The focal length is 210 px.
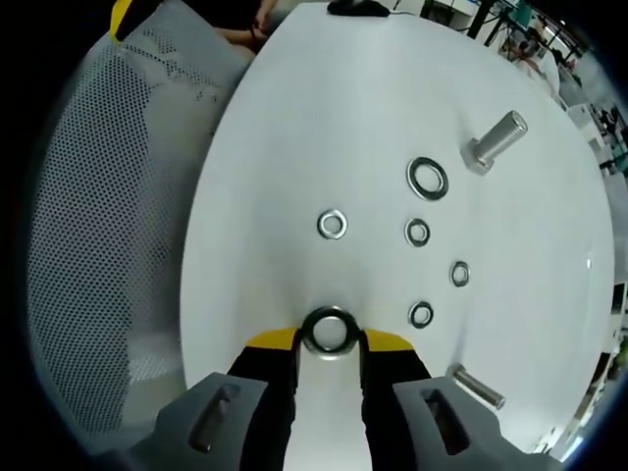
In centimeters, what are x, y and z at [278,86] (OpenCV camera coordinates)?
(-4.1, -14.6, 15.6)

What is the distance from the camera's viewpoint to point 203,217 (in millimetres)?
138

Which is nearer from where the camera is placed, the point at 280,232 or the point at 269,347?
the point at 269,347

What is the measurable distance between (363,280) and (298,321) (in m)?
0.049

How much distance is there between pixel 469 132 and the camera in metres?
0.144

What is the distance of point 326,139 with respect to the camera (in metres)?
0.144

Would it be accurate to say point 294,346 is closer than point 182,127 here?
Yes

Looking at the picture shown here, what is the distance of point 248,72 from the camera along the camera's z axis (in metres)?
0.163

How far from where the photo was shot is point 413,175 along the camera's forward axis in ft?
0.449

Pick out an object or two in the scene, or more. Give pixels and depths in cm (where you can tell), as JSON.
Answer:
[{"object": "mesh chair", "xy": [109, 246]}, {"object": "large washer", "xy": [428, 177], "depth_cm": 13.7}, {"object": "small bolt", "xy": [477, 386]}, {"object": "large bolt", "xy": [496, 139]}]

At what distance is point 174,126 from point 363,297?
20.5cm

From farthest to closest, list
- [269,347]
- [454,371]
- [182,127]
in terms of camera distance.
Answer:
[182,127] → [454,371] → [269,347]

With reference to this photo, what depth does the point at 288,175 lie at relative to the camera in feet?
0.460

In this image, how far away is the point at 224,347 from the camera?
0.404ft

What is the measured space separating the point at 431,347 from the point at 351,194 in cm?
12.3

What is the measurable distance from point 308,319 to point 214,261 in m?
0.076

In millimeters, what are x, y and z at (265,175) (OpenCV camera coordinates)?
(-40, -47, 141)

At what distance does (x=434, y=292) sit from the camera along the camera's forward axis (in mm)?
125
